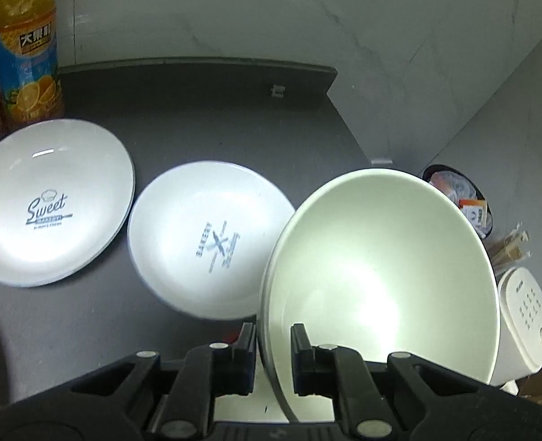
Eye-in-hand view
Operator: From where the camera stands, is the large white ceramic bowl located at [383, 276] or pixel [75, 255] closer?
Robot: the large white ceramic bowl located at [383, 276]
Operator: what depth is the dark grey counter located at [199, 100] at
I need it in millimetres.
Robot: Maybe 452 mm.
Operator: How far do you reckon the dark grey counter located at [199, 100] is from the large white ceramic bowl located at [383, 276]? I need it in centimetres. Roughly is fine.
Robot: The distance is about 37 cm.
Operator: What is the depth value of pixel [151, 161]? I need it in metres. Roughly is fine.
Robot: Close to 0.37 m.
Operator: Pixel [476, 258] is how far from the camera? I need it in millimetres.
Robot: I'd say 170 mm.
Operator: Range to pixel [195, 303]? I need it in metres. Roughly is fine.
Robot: Depth: 0.29 m.
